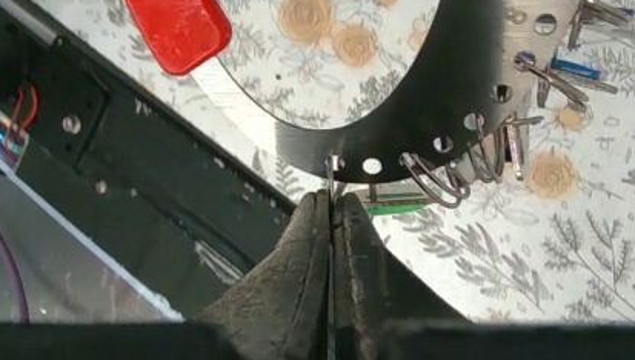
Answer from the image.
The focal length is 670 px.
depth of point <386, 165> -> about 144 millimeters
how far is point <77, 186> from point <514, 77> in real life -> about 466 millimeters
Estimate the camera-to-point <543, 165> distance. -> about 400 millimeters
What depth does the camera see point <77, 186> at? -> about 534 millimeters
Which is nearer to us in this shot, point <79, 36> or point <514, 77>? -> point <514, 77>
